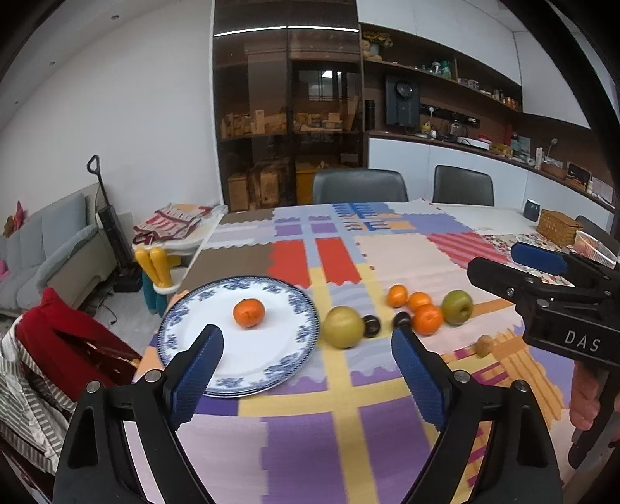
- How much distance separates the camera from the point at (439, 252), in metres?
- ~0.467 m
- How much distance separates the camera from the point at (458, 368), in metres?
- ~0.223 m
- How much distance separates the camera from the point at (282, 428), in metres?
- ~0.186 m
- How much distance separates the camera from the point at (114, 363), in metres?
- ~0.286 m
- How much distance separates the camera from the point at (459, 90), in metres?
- ~1.219 m
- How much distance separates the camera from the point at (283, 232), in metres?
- ~0.568 m
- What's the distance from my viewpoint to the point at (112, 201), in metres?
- ~1.427 m
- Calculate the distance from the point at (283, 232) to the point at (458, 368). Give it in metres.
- ~0.464 m
